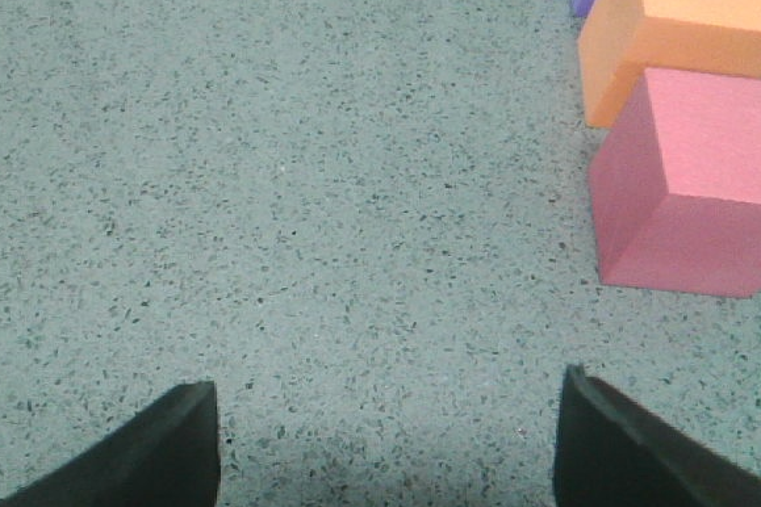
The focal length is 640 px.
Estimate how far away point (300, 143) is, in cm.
27.8
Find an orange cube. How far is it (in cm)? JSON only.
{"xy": [731, 30], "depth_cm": 24.8}
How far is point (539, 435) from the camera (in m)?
0.220
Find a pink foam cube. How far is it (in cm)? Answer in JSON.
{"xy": [698, 166], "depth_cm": 21.3}
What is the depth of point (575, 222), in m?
0.269
